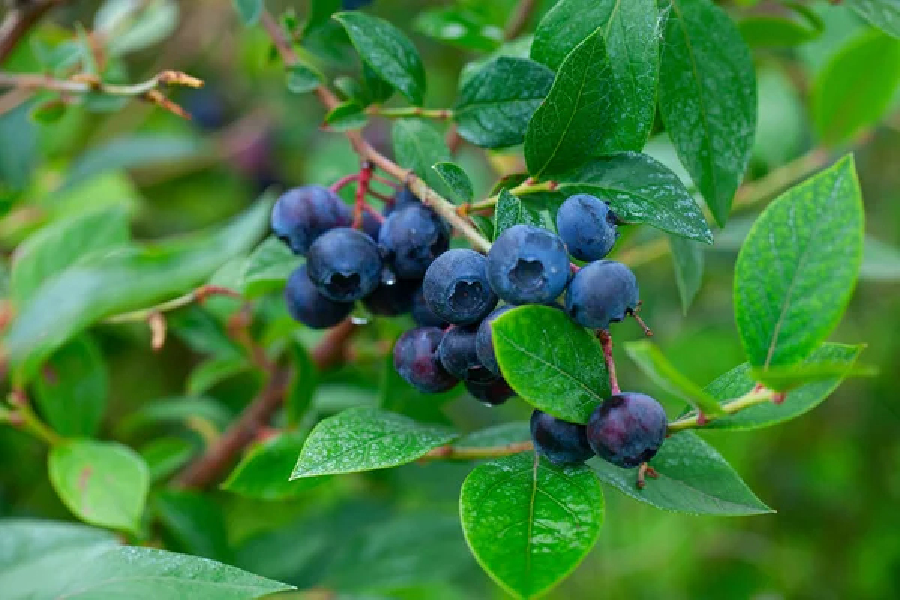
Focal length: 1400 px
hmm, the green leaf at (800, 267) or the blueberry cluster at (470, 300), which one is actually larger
blueberry cluster
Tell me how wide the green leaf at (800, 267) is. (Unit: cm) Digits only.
2.0
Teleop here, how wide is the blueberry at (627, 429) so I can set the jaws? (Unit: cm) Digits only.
1.4
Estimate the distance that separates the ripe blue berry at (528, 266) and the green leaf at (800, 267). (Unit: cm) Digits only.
4.6
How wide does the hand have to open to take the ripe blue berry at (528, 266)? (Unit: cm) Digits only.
1.4
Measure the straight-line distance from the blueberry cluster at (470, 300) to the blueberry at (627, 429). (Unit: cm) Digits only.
3.8
